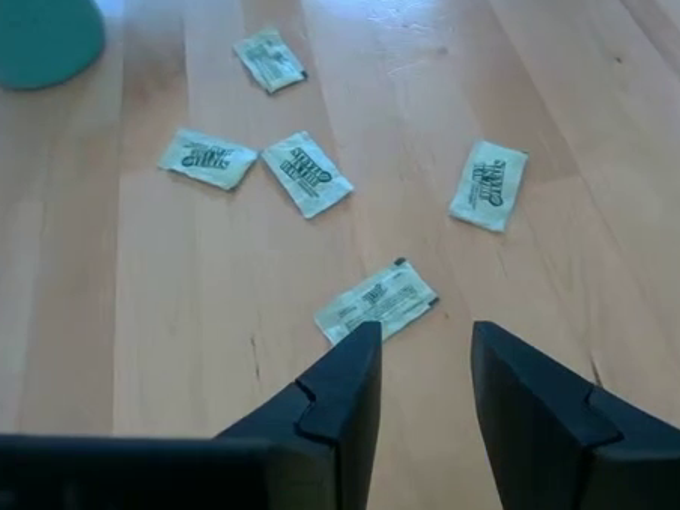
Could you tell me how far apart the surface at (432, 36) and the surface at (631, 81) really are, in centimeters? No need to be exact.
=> 14 centimeters
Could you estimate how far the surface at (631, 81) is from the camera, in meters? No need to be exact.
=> 0.32 meters
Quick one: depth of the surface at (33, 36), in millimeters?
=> 337 millimeters
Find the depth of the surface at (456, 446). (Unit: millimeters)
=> 223 millimeters
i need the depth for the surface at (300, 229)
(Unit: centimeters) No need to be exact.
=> 29 centimeters
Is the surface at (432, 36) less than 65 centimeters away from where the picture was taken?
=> Yes
